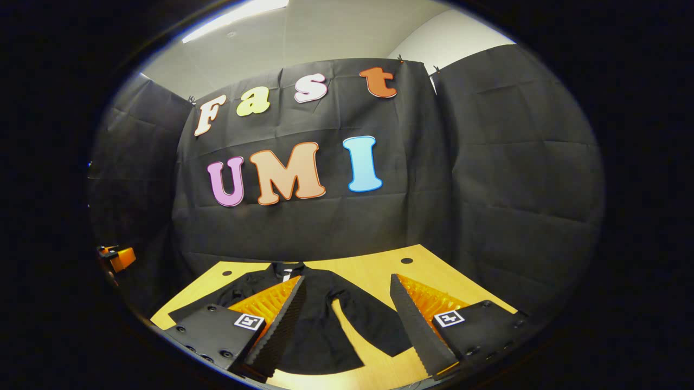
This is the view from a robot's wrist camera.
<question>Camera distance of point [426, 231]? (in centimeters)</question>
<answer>Along the camera's viewing axis, point [426, 231] is 86.5 centimeters out.</answer>
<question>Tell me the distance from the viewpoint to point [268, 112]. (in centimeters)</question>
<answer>Measured from the camera, point [268, 112] is 77.7 centimeters away.</answer>
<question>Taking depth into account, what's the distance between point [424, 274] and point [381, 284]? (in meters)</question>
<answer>The distance separating point [424, 274] and point [381, 284] is roughly 0.164 meters.</answer>
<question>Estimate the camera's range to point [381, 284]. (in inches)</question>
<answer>From where the picture was taken, point [381, 284] is about 22.1 inches away.</answer>
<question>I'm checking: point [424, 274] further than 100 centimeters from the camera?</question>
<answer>No</answer>
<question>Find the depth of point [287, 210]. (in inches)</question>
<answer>The z-distance from the camera to point [287, 210] is 33.9 inches.</answer>
